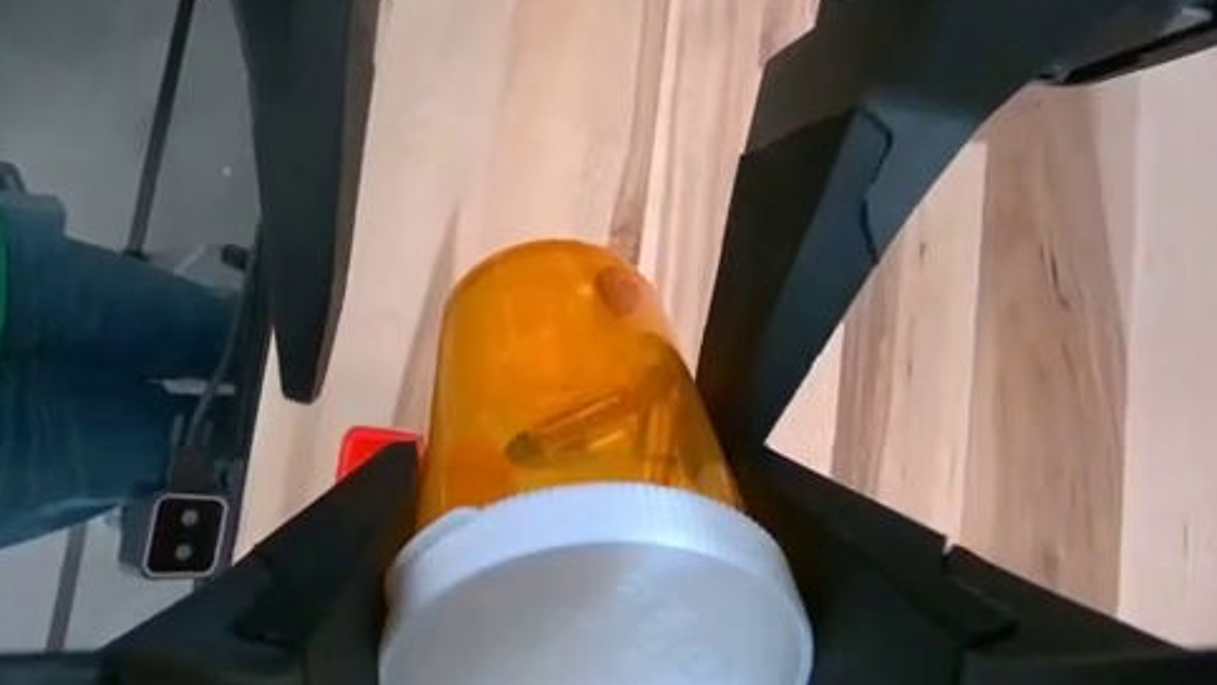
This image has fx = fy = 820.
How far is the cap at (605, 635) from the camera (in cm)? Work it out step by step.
True size ≈ 3.9 cm
Edge pixels: (386, 635), (810, 635)
Size in the image = 810 − 386 = 424 px
Distance = focal length × true size ÷ size in the image = 820 × 3.9 ÷ 424 = 7.5 cm
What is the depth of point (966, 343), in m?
0.27
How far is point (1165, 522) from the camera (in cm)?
23.9
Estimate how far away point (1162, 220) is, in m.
0.25
